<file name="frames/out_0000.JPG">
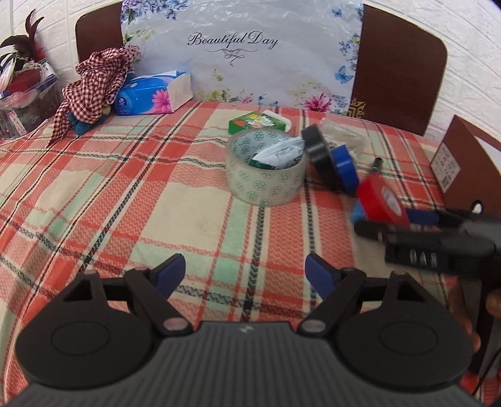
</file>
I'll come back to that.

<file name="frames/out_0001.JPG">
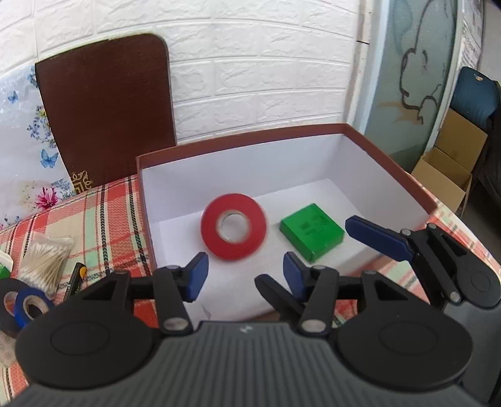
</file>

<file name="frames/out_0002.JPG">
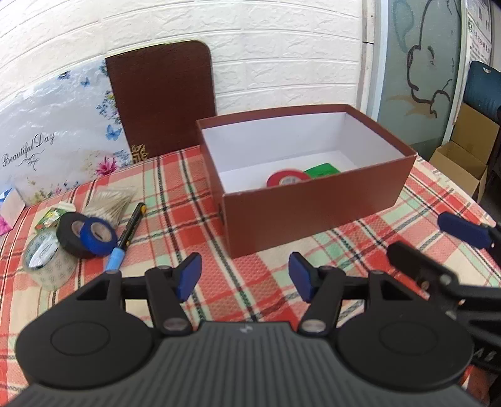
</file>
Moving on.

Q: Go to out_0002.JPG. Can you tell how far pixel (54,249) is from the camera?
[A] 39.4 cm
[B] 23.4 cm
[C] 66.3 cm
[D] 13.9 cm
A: B
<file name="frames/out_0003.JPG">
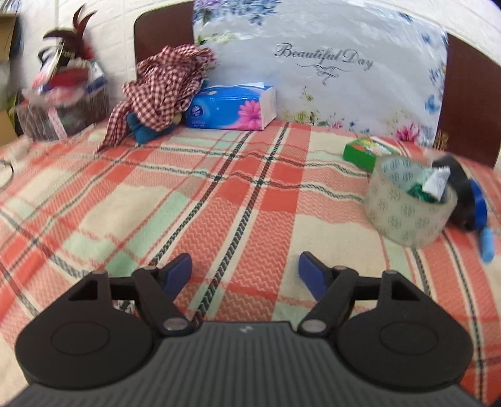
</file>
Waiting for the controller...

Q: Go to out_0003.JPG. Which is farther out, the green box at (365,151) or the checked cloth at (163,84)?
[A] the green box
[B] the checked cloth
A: B
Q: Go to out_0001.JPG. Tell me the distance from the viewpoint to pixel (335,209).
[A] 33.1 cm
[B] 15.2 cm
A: A
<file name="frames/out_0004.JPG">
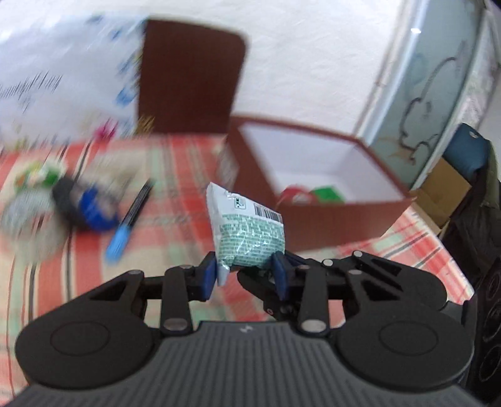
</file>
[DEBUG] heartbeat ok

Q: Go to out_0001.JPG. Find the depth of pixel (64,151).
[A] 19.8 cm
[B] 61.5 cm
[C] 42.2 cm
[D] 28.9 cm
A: D
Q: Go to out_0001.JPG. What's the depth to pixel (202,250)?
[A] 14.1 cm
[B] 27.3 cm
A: B
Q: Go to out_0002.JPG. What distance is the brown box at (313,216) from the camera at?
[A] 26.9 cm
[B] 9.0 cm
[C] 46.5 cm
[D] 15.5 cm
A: A
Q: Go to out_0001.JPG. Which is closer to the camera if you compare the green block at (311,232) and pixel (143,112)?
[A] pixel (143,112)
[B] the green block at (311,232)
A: B
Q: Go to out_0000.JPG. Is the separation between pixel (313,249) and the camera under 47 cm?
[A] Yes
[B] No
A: A
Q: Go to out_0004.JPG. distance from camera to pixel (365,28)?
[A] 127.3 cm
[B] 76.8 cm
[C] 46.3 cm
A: C
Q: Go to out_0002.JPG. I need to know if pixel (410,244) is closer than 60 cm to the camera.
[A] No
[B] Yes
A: B
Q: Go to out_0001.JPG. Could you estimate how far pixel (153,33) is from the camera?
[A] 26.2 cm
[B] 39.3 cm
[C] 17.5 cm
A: A
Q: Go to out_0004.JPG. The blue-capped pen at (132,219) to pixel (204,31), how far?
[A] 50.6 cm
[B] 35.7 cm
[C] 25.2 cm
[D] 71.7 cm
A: B
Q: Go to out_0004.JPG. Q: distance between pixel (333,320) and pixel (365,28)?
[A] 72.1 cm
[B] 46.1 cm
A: A
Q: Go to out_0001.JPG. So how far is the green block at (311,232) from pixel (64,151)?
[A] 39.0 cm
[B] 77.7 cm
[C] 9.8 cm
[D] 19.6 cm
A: A
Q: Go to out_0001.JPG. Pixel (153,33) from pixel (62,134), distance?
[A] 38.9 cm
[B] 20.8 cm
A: B
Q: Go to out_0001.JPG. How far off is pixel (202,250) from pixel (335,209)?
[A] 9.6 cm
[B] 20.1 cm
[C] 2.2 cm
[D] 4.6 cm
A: B
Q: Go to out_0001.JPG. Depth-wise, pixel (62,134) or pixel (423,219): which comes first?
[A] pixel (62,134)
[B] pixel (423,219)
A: B
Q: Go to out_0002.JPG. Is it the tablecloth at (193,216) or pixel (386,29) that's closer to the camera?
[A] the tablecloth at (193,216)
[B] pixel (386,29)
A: A
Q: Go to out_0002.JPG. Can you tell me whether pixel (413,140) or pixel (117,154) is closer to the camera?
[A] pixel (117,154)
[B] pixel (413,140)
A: A
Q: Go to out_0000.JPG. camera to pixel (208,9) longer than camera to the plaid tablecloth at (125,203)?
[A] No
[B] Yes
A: B
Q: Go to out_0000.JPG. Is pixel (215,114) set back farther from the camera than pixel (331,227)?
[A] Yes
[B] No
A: A
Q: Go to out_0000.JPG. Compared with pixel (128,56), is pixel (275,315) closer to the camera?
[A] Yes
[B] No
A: A
